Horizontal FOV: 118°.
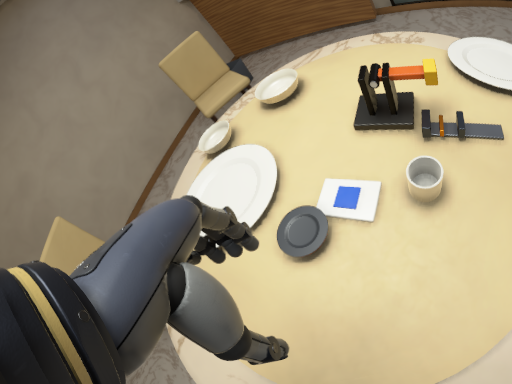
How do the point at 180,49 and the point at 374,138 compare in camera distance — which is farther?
the point at 180,49

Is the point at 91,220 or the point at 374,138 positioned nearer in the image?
the point at 374,138

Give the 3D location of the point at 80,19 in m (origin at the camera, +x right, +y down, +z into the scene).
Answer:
(-1.975, -1.942, 1.826)

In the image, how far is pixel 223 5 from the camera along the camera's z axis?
9.060 ft

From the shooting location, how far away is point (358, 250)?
0.419 m

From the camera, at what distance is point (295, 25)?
107.07 inches

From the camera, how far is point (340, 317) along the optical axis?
14.60 inches

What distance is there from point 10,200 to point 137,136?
1.634 metres

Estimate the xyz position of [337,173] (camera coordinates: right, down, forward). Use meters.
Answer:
(0.182, -0.041, 0.535)

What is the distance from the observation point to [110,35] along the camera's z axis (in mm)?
2158

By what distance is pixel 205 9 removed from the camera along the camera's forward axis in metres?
2.900

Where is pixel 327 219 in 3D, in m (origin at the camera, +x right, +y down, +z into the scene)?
(0.145, 0.056, 0.490)

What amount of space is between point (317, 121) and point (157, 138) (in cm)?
263.2

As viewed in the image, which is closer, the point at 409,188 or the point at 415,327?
the point at 415,327

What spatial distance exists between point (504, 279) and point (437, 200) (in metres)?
0.194

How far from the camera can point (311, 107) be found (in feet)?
2.323

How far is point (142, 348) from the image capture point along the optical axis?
64 mm

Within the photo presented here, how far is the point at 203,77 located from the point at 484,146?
2130mm

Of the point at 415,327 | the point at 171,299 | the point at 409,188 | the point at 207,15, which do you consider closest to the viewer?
the point at 171,299

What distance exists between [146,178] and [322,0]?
3.002m

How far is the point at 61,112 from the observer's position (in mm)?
1923

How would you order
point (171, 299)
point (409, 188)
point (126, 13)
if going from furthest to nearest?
1. point (126, 13)
2. point (409, 188)
3. point (171, 299)

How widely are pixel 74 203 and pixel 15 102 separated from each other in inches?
49.61
